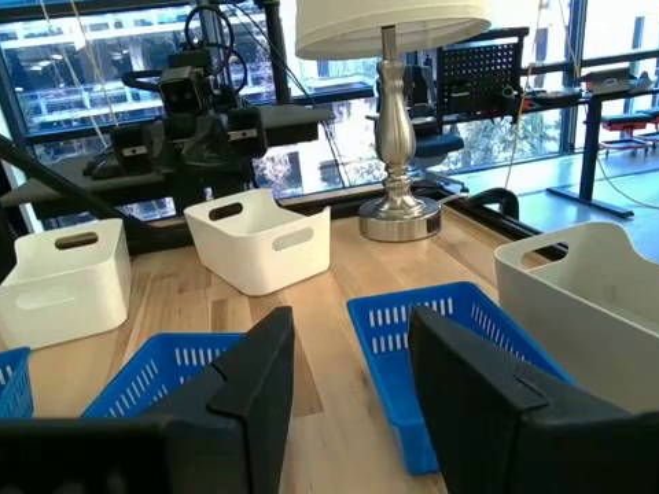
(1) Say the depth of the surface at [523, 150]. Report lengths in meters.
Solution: 3.78 m.
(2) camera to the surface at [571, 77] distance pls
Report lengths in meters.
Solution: 3.30 m.
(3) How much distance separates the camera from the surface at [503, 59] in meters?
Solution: 2.56 m.
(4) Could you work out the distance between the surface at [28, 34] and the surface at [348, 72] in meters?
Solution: 2.13 m.
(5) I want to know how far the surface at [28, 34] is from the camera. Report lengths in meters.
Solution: 2.79 m.
